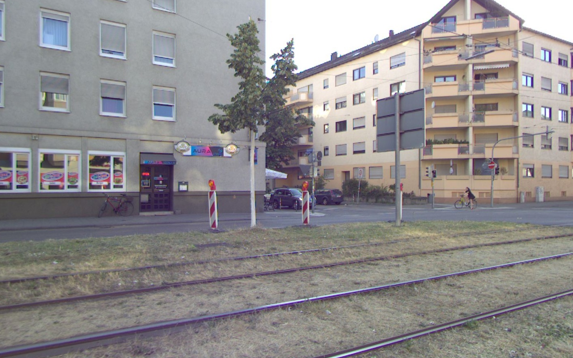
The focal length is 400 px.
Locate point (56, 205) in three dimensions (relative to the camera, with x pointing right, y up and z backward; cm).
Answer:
(-1033, -113, -1734)

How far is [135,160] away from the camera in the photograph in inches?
759

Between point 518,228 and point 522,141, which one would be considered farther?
point 522,141

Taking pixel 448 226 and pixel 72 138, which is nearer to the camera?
pixel 448 226

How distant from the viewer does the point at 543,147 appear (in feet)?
136

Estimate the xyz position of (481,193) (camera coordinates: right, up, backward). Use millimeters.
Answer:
(17487, -1243, -37238)

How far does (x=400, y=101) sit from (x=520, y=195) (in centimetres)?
3135

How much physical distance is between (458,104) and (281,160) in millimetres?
24395

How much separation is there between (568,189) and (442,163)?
1538cm

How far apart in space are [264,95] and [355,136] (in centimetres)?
3742

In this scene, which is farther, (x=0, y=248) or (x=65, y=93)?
(x=65, y=93)

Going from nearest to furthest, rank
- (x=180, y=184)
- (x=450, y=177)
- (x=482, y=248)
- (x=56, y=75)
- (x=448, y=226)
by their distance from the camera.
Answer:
(x=482, y=248), (x=448, y=226), (x=56, y=75), (x=180, y=184), (x=450, y=177)

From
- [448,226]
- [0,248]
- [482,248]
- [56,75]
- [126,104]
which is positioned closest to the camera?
[0,248]

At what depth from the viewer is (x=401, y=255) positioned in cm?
794

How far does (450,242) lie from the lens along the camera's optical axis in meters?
9.68

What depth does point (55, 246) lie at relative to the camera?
7747 millimetres

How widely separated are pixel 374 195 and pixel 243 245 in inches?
1266

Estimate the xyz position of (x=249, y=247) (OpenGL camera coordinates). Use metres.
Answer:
(-0.82, -1.42, -8.64)

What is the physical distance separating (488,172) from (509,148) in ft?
19.9

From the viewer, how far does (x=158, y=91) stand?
2008cm

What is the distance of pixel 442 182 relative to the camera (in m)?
37.7

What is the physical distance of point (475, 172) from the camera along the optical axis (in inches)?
1462

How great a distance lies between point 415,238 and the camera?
10215mm
